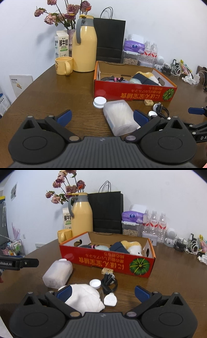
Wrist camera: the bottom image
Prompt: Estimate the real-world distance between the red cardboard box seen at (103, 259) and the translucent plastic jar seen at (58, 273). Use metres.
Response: About 0.138 metres

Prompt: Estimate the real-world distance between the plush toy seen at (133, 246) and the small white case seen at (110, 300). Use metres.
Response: About 0.238 metres

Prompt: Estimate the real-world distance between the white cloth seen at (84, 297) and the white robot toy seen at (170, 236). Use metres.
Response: About 0.661 metres

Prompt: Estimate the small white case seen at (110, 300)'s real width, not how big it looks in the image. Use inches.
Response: About 1.1 inches

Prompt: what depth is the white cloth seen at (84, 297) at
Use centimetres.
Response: About 19.2 centimetres

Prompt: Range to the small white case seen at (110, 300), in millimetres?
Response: About 195 millimetres

